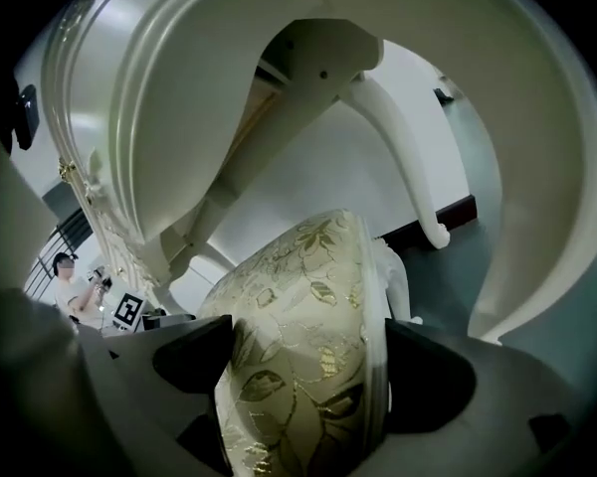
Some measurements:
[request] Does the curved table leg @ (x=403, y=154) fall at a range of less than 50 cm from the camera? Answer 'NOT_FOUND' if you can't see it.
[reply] Yes
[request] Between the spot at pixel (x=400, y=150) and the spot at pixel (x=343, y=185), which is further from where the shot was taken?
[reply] The spot at pixel (x=343, y=185)
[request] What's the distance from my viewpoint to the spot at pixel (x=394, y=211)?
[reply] 45.0 cm
